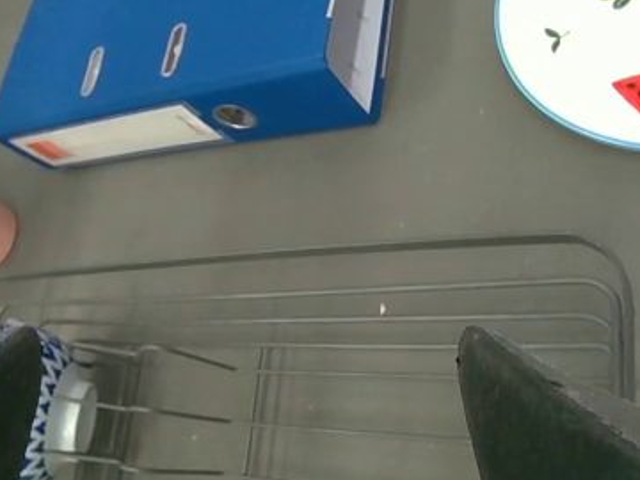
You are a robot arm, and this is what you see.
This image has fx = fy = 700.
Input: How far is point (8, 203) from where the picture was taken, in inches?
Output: about 25.1 inches
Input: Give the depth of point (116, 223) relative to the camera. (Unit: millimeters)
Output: about 547 millimeters
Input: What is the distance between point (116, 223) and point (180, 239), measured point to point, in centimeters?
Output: about 7.5 centimeters
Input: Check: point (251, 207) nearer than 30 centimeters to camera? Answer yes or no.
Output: no
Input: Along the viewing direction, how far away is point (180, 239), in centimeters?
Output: about 50.4 centimeters
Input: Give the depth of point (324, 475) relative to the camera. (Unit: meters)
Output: about 0.387 meters
